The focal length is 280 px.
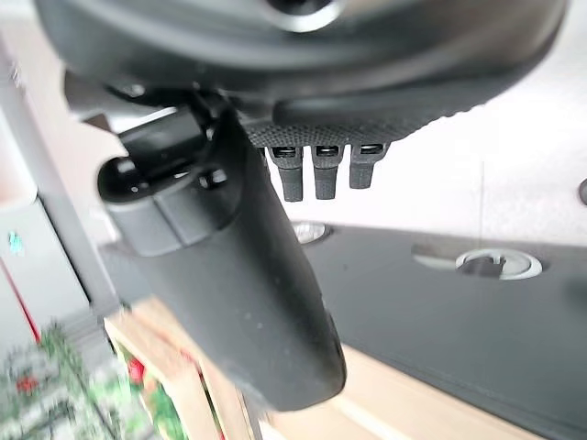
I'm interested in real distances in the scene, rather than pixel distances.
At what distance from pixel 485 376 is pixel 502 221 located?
1.168ft

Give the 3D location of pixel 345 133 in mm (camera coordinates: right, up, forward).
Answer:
(16, 27, 79)

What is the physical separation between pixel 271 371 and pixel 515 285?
541mm

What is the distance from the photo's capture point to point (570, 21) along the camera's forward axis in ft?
1.28

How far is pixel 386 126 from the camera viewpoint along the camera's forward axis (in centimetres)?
7.4

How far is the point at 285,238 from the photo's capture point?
0.07 meters

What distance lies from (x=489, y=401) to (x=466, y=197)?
410 mm

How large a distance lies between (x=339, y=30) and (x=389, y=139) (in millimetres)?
51

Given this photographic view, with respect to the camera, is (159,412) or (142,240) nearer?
(142,240)

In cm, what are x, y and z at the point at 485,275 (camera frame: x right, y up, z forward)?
(36.0, -8.7, 50.9)

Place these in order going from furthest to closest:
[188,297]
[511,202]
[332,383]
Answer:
[511,202], [332,383], [188,297]

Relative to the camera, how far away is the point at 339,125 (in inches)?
2.76

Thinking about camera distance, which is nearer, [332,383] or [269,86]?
[269,86]

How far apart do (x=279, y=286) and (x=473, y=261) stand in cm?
61.8

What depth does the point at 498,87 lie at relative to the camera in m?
0.05

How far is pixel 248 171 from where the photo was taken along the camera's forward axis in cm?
6.3

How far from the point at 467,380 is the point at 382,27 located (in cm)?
40.3

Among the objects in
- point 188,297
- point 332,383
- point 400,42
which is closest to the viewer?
point 400,42

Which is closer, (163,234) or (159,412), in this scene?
(163,234)

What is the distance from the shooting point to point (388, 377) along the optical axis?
1.151 feet

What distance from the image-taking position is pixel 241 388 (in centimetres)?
9.3

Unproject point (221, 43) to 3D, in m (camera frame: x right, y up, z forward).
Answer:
(-0.011, 0.030, 0.045)

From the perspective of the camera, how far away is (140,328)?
776 millimetres
